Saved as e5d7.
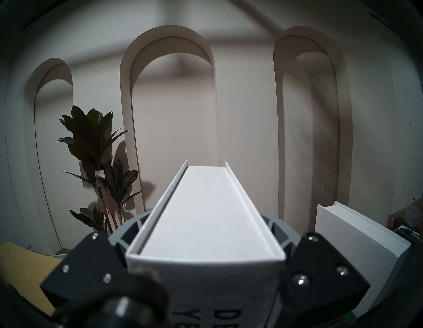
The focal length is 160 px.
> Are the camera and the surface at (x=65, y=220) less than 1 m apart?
No
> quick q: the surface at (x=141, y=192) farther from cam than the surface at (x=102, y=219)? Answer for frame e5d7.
Yes
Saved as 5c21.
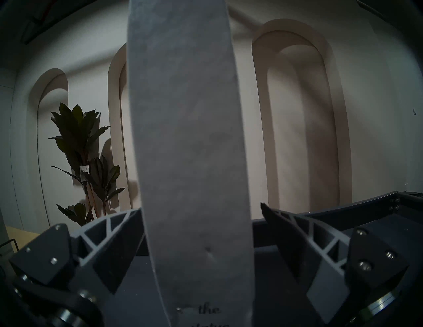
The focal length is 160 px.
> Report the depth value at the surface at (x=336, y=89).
Estimated at 1.30 m.
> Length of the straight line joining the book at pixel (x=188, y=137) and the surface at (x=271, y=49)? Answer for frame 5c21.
That's roughly 1.86 m.
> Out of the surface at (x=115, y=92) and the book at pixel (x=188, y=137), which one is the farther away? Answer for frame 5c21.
The surface at (x=115, y=92), I'd say.
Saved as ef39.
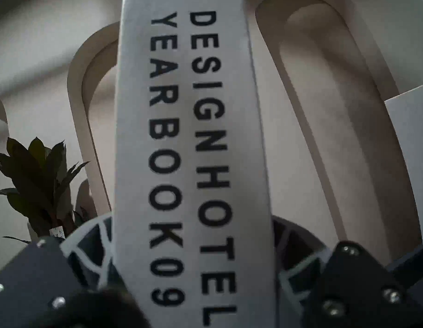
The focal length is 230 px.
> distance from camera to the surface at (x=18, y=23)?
Around 1.29 m.
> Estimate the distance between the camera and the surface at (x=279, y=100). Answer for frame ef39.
It's roughly 1.33 m from the lens.
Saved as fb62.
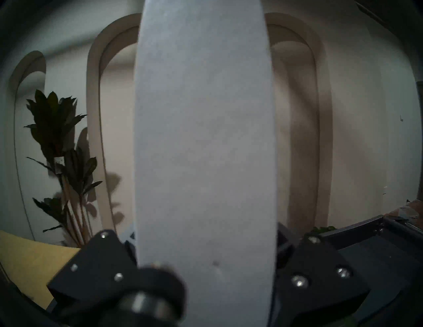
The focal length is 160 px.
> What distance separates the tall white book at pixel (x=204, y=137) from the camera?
Roughly 0.05 m from the viewpoint.
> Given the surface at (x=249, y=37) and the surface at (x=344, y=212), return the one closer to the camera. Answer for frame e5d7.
Should be the surface at (x=344, y=212).
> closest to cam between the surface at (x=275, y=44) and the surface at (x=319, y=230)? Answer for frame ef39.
The surface at (x=319, y=230) is closer to the camera.
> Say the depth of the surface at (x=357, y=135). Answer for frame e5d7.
About 1.33 m.
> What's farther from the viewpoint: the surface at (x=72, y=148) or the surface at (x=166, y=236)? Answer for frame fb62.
The surface at (x=72, y=148).
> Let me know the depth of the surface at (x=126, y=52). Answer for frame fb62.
Approximately 1.29 m.
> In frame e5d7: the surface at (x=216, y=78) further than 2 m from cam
No
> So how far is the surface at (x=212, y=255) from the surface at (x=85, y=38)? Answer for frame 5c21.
Approximately 2.25 m.
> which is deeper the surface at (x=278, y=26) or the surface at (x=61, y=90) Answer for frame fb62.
That's the surface at (x=278, y=26).
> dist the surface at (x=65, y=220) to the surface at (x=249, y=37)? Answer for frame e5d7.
Looks like 2.70 m.
